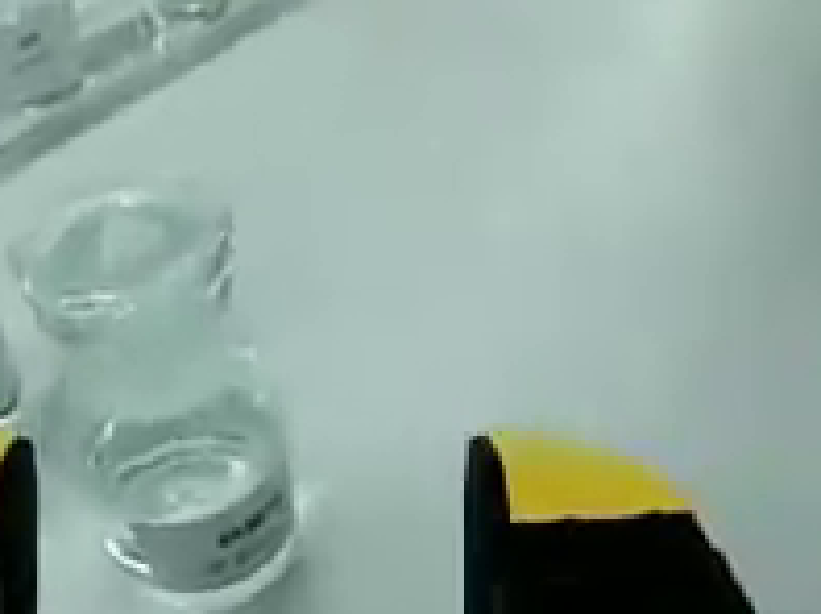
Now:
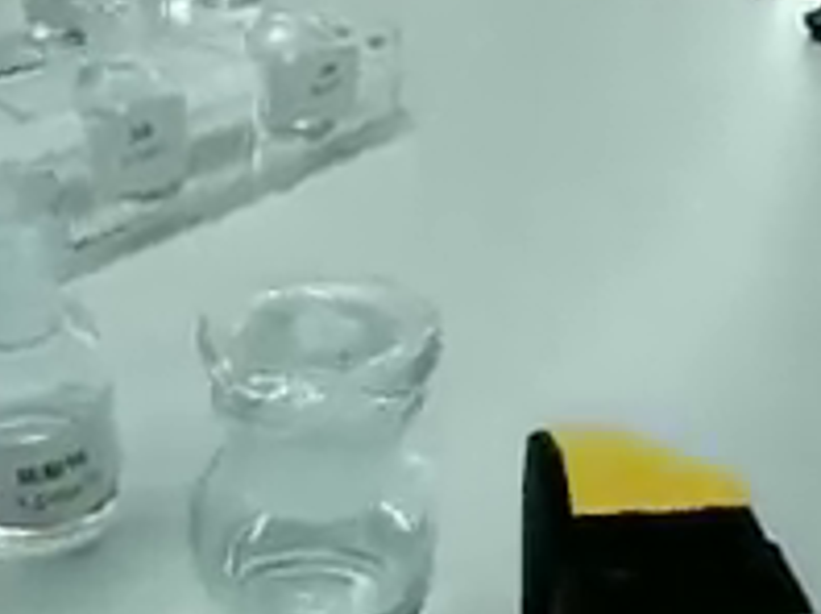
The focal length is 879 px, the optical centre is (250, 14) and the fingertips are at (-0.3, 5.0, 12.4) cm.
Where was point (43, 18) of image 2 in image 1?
out of view
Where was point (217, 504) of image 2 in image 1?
[73, 413]
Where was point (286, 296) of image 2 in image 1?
[96, 207]
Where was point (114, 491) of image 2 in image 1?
[15, 398]
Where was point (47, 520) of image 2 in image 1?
out of view
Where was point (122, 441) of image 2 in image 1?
[11, 350]
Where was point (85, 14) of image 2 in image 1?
out of view
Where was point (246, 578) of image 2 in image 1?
[121, 478]
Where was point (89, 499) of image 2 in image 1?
out of view
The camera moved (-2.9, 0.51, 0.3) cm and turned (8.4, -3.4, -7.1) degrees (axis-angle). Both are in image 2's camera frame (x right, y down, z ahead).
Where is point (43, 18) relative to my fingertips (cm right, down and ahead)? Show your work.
Same point in image 1: out of view, so can't triangulate
Depth ≈ 37.3 cm
Right of the camera ≈ -9.0 cm
Down from the camera ≈ 0.2 cm
From the fingertips = (right, down, depth) - fingertips = (-9.0, 0.2, 37.3) - (-0.3, 5.0, 12.4) = (-8.7, -4.8, 24.9) cm
Between the fingers? no
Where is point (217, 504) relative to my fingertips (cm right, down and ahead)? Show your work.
Same point in image 1: (73, 413)
Lens distortion: too large to triangulate
Depth ≈ 13.6 cm
Right of the camera ≈ -0.6 cm
Down from the camera ≈ 8.5 cm
From the fingertips = (right, down, depth) - fingertips = (-0.6, 8.5, 13.6) - (-0.3, 5.0, 12.4) = (-0.3, 3.5, 1.2) cm
Between the fingers? no
